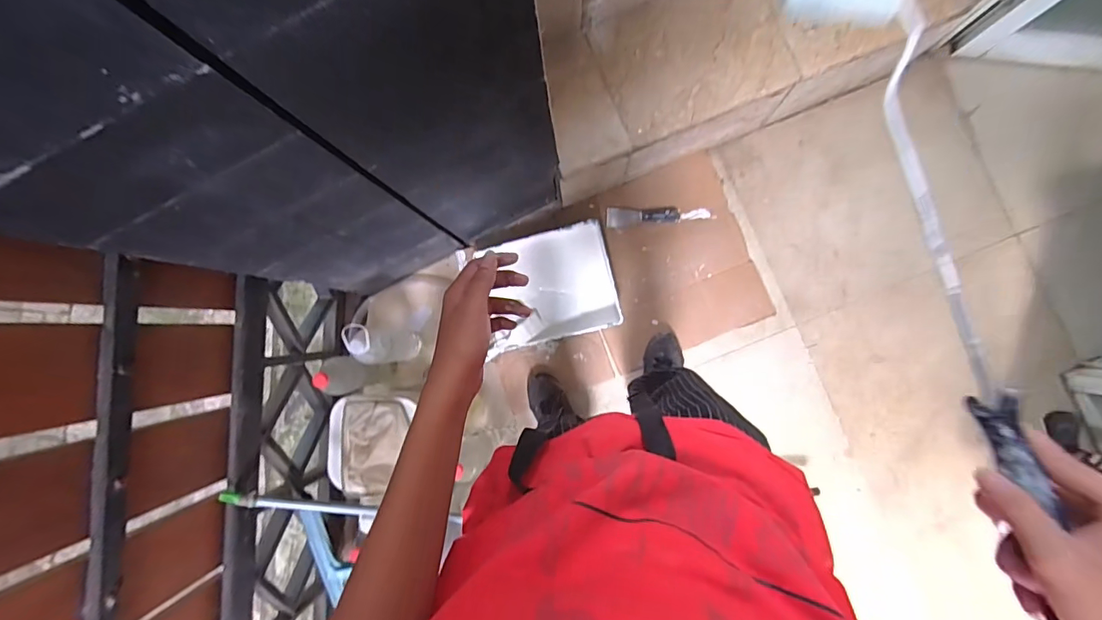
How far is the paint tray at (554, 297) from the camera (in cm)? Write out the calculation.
Edges: (487, 354), (623, 318)
Actual size across the view ≈ 37.6 cm
Size in pixels = √((623 - 487)² + (354 - 318)²) = 141 px
Focal length ≈ 490 px
Depth = focal length · actual size / size in pixels = 490 · 37.6 / 141 = 130.7 cm
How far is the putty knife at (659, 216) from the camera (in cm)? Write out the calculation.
Edges: (605, 217), (712, 217)
Actual size across the view ≈ 28.5 cm
Size in pixels = 712 - 605 = 107 px
Depth = focal length · actual size / size in pixels = 490 · 28.5 / 107 = 130.5 cm
